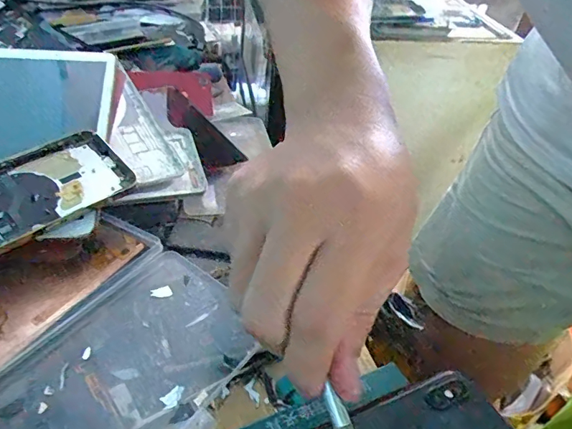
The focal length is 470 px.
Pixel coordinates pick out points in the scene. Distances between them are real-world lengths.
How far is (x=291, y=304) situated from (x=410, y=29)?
77.6 centimetres

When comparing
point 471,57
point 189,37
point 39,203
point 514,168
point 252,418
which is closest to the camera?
point 252,418

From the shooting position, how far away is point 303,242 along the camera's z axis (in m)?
0.192

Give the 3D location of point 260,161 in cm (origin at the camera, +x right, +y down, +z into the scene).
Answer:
(-1.3, -2.5, 22.5)

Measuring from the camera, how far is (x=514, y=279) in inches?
20.03

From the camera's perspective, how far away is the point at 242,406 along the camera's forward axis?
0.999ft

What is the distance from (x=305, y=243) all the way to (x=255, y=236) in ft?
0.077

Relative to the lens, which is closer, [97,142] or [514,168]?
[97,142]

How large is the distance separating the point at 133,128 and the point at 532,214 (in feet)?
1.316

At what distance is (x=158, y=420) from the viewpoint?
0.932ft

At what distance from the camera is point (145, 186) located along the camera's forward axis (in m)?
0.400

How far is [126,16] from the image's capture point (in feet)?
2.549

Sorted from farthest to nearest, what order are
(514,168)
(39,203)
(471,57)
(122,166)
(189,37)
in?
(471,57), (189,37), (514,168), (122,166), (39,203)

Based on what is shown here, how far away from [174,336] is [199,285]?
48mm

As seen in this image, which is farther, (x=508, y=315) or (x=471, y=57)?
(x=471, y=57)

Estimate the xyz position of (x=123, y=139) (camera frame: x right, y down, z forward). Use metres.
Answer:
(-0.159, -0.073, 0.450)

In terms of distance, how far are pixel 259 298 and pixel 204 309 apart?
0.159m

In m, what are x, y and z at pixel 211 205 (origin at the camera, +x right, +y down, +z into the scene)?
(-0.067, -0.008, 0.421)

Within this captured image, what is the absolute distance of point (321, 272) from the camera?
0.189 meters

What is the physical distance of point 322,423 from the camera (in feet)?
0.749

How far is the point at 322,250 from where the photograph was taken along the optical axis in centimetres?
19.1

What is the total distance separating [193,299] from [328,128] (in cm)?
17.5

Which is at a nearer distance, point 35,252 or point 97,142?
point 35,252
